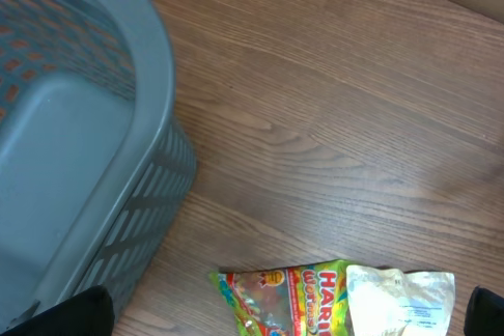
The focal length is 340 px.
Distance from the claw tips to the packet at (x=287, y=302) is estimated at 0.309 m.
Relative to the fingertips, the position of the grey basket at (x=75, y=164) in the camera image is higher.
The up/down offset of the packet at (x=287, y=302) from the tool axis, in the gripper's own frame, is 0.216 m down.
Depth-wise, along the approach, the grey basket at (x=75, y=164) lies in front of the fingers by 0.331 m.
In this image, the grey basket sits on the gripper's left.
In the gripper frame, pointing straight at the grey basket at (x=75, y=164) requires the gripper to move down.
